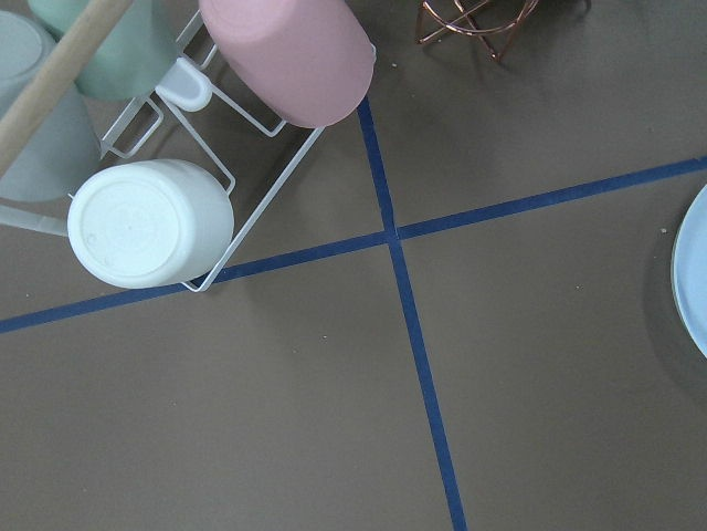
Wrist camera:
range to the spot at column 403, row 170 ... 391 mm.
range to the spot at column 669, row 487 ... 375 mm.
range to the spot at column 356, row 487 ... 386 mm.
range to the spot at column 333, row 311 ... 390 mm.
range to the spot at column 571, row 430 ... 380 mm.
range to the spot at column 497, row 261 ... 386 mm.
